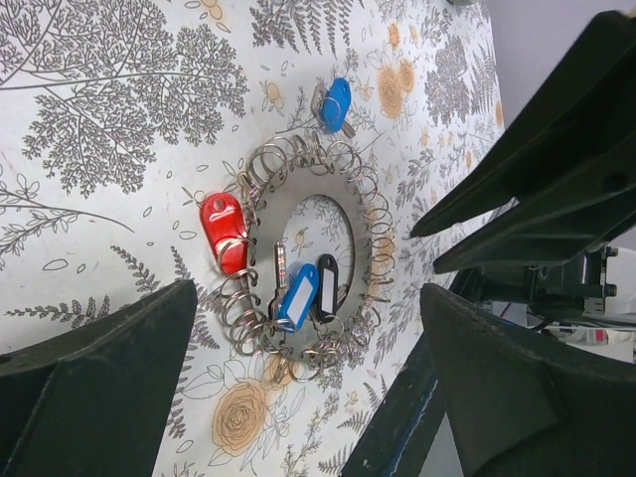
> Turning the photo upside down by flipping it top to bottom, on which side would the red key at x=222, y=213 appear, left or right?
Left
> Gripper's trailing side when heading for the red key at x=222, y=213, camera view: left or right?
Right
